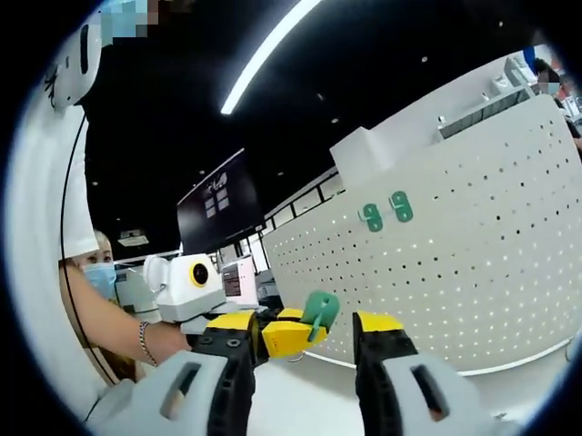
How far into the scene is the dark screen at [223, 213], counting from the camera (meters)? 0.773
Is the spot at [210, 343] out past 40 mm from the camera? Yep.
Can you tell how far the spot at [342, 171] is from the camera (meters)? 2.989
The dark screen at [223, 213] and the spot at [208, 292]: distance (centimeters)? 65.5
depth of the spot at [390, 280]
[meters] 0.269
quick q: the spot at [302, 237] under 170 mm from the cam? Nope.
